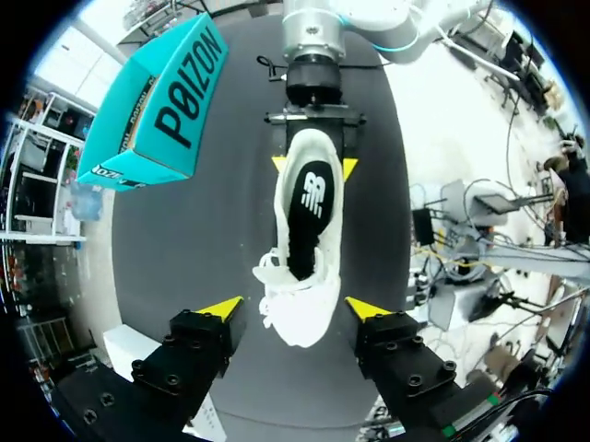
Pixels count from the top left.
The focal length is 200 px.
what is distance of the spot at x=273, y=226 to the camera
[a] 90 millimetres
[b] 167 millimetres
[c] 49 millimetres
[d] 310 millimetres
d
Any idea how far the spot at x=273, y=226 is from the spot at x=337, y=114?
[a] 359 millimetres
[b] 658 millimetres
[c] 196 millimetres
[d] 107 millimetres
c
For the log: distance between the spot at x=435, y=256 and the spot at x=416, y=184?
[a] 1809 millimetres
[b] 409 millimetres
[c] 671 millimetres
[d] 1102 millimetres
b
